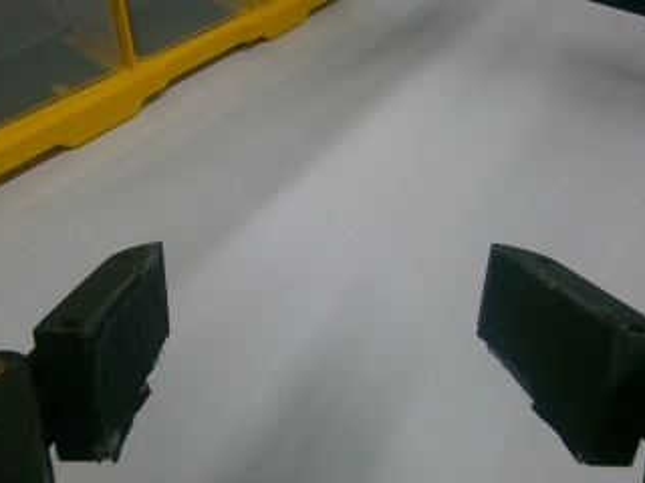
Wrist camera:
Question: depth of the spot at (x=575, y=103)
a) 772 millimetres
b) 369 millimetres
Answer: b

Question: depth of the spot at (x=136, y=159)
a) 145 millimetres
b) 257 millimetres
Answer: b

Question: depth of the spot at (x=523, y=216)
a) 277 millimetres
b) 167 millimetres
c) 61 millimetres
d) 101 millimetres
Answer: a

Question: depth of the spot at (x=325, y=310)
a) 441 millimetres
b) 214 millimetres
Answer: b

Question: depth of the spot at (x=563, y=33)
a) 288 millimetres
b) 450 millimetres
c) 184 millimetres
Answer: b

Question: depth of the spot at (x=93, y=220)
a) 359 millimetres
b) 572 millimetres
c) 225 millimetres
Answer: c

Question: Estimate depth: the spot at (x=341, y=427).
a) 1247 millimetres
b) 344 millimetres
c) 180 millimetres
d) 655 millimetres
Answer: c

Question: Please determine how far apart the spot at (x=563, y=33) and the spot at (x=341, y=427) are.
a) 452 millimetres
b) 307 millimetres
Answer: a

